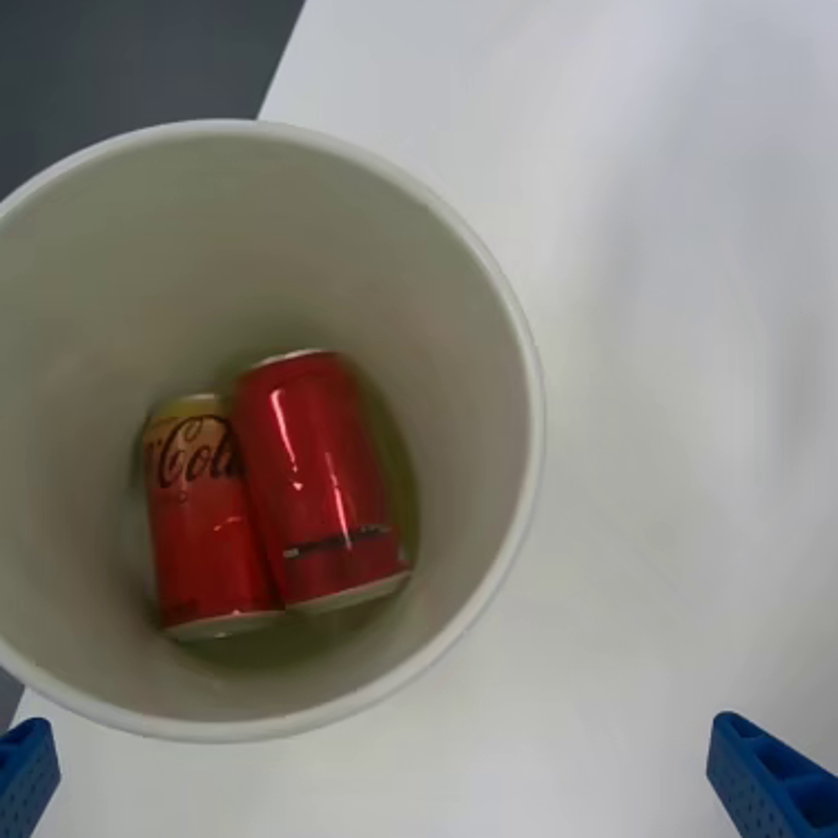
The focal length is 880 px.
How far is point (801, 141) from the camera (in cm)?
61.1
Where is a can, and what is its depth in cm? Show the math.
Position in the image: (319, 500)
Edge pixels: (280, 358), (350, 605)
Apparent span = √((350 − 280)² + (605 − 358)²) = 257 px
Physical span ≈ 12.3 cm
Depth = focal length × physical span / apparent span = 880 × 12.3 / 257 = 42.1 cm
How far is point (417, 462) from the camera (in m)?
0.448
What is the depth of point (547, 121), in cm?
59.6
